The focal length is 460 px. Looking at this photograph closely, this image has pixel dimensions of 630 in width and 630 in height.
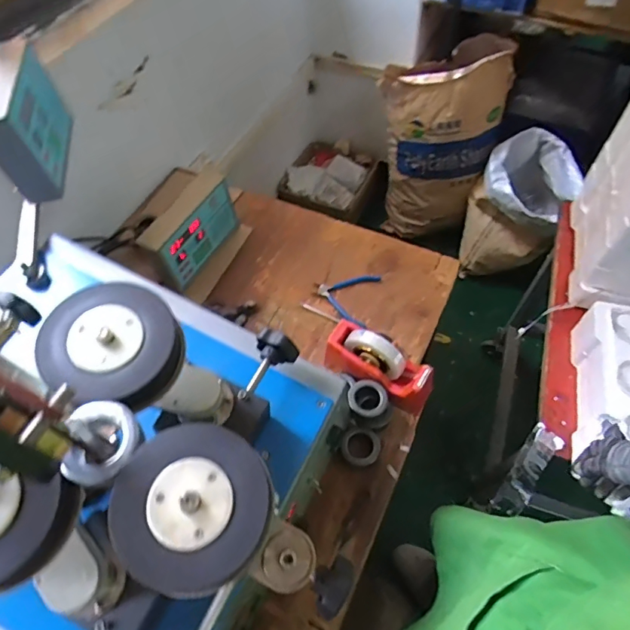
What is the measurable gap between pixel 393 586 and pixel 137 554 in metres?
1.053

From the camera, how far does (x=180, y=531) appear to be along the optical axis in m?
0.382

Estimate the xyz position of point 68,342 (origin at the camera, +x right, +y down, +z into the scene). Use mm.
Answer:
(-242, 27, 456)

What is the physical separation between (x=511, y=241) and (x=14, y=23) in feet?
4.858

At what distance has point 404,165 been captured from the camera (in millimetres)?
1589

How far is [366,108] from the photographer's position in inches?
69.11

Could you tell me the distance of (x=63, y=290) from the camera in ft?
2.408

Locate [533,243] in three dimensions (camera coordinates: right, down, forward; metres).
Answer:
(0.736, -0.239, 1.562)

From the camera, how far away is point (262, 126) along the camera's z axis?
1.742 metres

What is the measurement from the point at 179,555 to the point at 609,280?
844 millimetres

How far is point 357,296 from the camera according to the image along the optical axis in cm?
99.6

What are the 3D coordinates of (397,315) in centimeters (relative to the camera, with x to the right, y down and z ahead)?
(17.1, 0.1, 96.5)

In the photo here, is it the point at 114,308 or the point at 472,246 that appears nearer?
the point at 114,308

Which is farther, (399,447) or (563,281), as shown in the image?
(563,281)

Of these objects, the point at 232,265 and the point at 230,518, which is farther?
the point at 232,265

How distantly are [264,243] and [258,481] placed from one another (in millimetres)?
724

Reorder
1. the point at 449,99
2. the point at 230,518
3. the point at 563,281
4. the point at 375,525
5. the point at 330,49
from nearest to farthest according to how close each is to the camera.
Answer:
the point at 230,518
the point at 375,525
the point at 563,281
the point at 449,99
the point at 330,49

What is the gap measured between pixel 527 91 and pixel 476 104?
880mm

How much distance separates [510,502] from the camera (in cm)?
88.2

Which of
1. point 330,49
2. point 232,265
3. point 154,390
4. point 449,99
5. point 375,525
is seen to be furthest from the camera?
point 330,49

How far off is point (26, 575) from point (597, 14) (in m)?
1.497

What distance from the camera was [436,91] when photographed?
1350 mm

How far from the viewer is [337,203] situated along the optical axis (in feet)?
5.692
